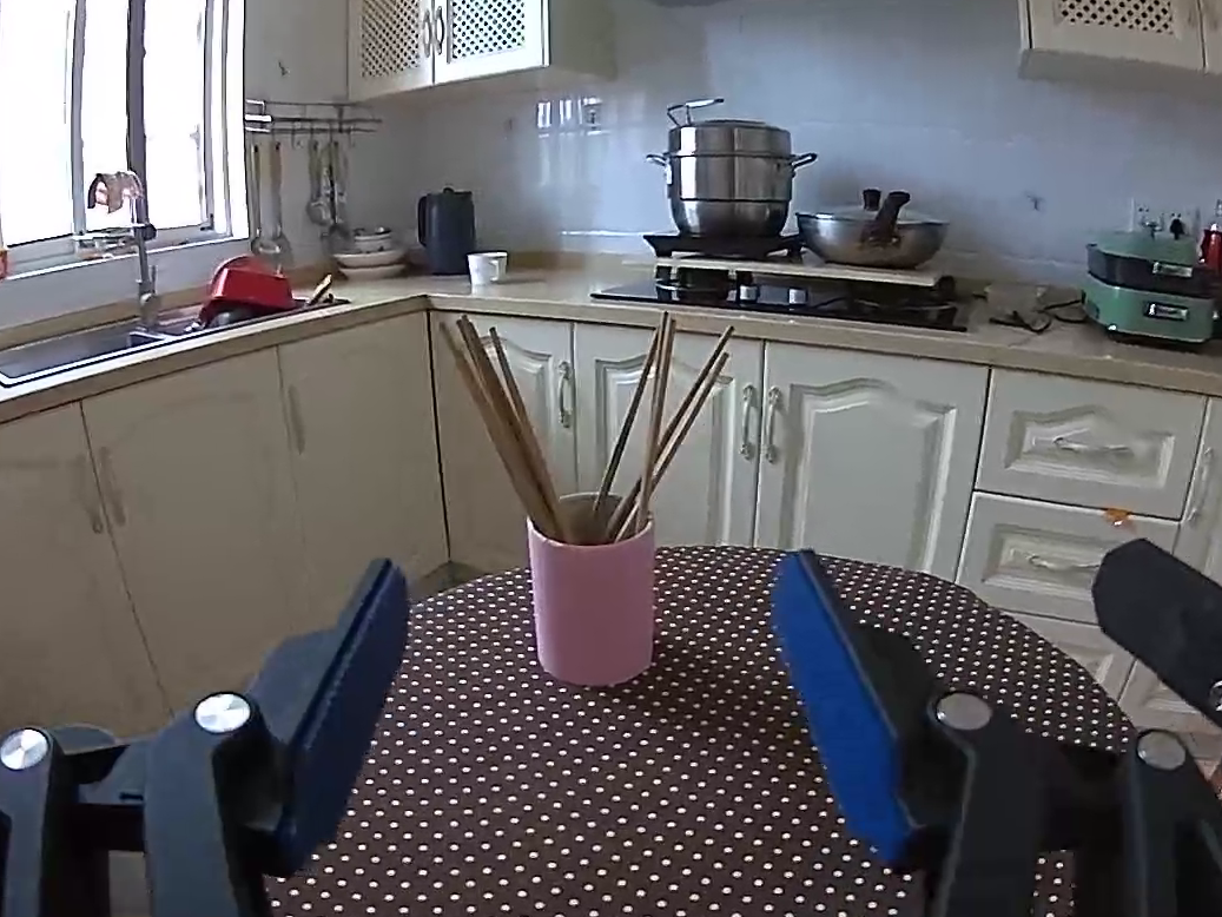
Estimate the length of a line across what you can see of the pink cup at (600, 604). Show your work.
True size ≈ 7.7 cm
Endpoints: (534, 607), (654, 602)
Apparent size = √((654 - 534)² + (607 - 602)²) = 120 px
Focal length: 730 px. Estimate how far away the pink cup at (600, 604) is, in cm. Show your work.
Distance = focal length · true size / apparent size = 730 · 7.7 / 120 = 46.8 cm
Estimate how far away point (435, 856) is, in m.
0.308
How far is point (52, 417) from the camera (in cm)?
90.7
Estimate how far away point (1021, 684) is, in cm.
40.3
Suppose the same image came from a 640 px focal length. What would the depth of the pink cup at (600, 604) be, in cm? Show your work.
Distance = focal length · true size / apparent size = 640 · 7.7 / 120 = 41.1 cm
